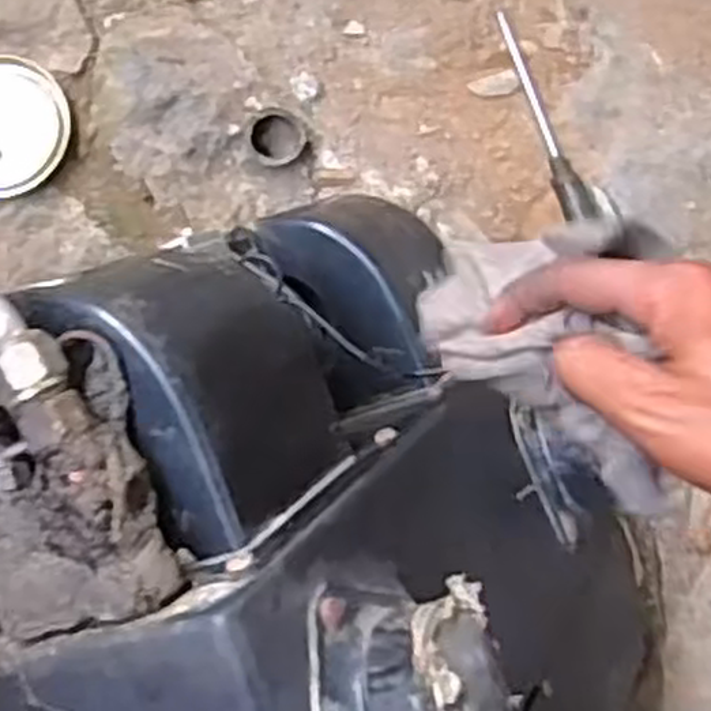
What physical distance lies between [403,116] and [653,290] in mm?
408

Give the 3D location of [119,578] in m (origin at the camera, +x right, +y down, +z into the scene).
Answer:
(-0.081, 0.073, 0.353)

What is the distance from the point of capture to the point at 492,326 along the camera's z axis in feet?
1.337

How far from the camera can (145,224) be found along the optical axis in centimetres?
73.6

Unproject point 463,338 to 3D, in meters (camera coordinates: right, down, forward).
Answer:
(0.043, -0.009, 0.421)

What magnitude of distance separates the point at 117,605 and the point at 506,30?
0.516 metres

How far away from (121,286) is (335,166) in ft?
1.199

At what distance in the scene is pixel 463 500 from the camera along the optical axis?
19.94 inches

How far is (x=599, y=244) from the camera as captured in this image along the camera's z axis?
1.363ft

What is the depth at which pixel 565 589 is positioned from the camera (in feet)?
1.892

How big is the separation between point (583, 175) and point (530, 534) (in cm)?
29.0

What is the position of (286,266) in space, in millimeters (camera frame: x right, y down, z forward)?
(-40, -52, 577)

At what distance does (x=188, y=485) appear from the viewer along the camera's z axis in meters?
0.379

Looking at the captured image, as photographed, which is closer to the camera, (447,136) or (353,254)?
(353,254)

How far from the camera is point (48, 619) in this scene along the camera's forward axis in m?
0.363

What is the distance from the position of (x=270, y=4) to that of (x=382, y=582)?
0.466 meters

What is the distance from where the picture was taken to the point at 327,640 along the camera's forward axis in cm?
36.9

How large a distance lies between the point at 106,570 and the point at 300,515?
7.8cm

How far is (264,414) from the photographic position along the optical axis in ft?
1.372
